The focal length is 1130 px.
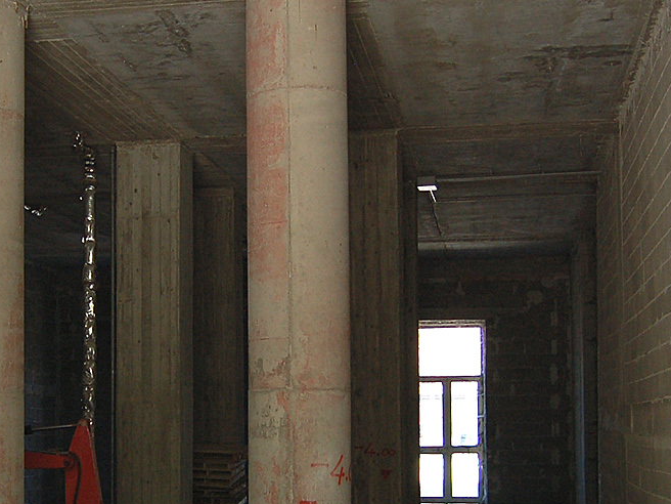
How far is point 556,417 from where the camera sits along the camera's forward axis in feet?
69.8

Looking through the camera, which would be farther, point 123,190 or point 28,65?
point 123,190

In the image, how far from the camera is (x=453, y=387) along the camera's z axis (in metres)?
22.0

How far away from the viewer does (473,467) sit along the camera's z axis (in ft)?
71.3

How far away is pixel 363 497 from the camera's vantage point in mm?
11909

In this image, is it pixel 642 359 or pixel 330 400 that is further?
pixel 642 359

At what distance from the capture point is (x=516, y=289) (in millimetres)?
21716

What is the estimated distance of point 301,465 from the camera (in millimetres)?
7269

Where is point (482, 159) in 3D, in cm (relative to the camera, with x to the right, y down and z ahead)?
(175, -110, 1417)

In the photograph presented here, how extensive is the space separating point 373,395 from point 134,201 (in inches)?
134

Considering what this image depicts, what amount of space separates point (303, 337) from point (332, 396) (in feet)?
1.45

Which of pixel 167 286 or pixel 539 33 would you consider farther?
pixel 167 286

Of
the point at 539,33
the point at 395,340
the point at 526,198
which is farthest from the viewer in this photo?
the point at 526,198

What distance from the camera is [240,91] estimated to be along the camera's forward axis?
10.9 m

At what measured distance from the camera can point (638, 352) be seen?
1070cm

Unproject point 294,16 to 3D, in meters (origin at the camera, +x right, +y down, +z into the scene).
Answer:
(-0.29, -1.56, 7.76)

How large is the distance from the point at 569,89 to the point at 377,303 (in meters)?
2.88

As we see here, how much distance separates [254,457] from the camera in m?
7.41

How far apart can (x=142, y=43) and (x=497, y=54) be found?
3.08 m

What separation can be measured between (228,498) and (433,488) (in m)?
9.37

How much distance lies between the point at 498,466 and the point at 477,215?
5810mm

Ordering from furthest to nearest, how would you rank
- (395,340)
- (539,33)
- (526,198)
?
(526,198) > (395,340) > (539,33)

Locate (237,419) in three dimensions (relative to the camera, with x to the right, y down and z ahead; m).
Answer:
(-1.29, 2.20, 14.77)
